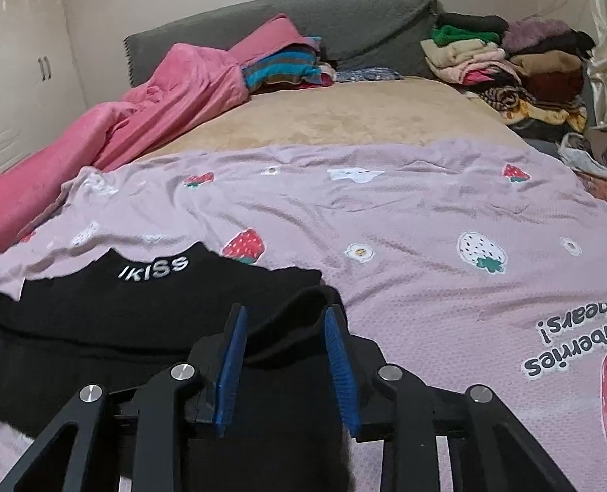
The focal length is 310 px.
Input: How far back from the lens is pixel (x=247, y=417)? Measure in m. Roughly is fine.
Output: 0.19 metres
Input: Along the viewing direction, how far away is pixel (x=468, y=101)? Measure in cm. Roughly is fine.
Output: 99 centimetres
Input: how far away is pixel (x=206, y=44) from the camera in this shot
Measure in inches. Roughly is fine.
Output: 65 inches
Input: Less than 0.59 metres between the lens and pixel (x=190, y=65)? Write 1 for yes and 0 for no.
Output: 0
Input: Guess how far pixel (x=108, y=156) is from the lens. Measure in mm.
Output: 772 millimetres
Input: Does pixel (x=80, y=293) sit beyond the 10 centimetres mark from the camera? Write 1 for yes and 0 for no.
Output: 1
